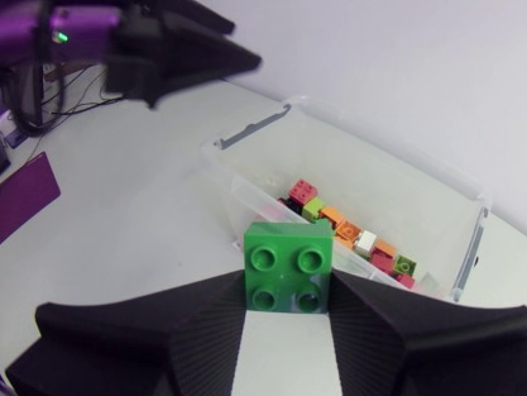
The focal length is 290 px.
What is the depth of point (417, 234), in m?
0.353
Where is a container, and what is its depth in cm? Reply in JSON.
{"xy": [410, 200], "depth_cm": 33.9}
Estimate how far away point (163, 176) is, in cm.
51.2
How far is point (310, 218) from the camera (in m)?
0.426
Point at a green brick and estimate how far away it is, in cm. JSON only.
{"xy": [286, 247], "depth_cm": 9.8}
